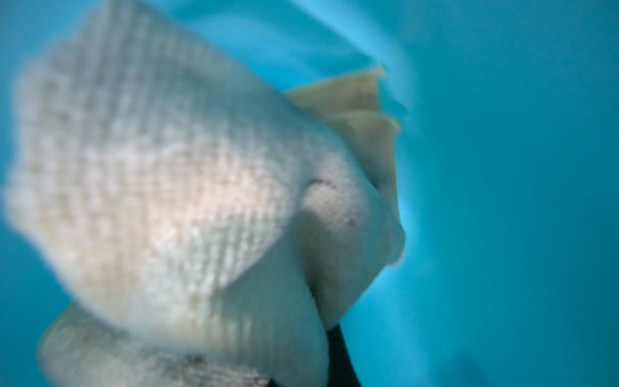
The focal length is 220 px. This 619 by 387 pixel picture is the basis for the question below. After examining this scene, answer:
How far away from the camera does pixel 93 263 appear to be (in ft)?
0.186

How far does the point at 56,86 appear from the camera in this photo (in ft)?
0.170

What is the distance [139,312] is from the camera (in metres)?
0.060

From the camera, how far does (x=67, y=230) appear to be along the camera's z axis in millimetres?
54

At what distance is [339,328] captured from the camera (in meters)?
0.075
